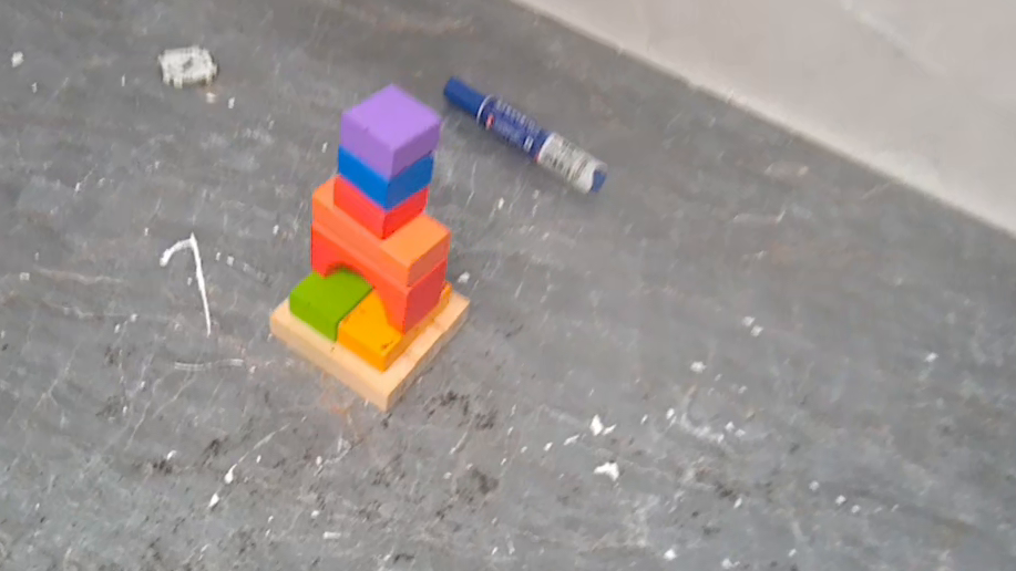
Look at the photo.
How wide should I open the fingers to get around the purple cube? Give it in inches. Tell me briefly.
About 1.4 inches, judging by the image.
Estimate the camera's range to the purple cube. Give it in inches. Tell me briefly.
The camera is 11.9 inches from the purple cube.
